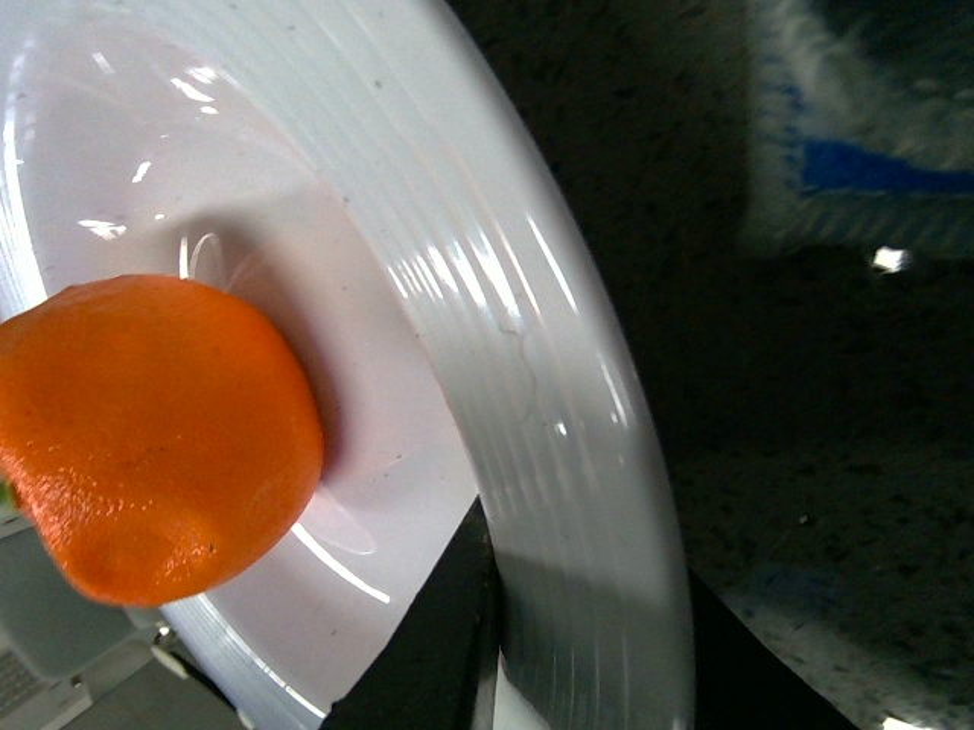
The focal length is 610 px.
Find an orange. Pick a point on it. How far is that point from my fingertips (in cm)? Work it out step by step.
Where the fingertips would meet: at (535, 508), depth: about 10.0 cm
Orange: at (154, 434), depth: about 11.2 cm
Ahead = object depth - fingertip depth = 11.2 - 10.0 = 1.2 cm
Right of the fingertips: about -7.0 cm
Down from the fingertips: about -1.1 cm
Distance = sqrt(ahead^2 + right^2 + down^2) = sqrt(1.2^2 + (-7.0)^2 + (-1.1)^2) = 7.2 cm
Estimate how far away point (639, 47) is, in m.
0.08
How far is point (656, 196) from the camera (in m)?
0.09
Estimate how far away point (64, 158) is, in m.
0.14
